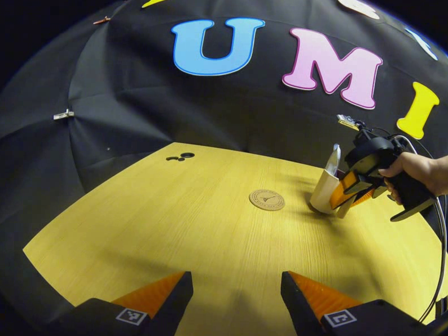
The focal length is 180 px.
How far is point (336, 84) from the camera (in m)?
0.430
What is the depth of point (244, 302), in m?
0.201
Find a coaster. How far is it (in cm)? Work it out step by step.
Position in the image: (267, 200)
Endpoints: (249, 200), (284, 200)
Size in pixels = 284 - 249 = 35 px
Actual size: about 9.2 cm
Depth = focal length * actual size / size in pixels = 180 * 9.2 / 35 = 47.3 cm
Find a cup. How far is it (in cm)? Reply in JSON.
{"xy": [325, 192], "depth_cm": 38.7}
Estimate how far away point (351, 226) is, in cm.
36.7
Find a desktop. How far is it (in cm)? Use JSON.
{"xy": [195, 231], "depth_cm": 31.9}
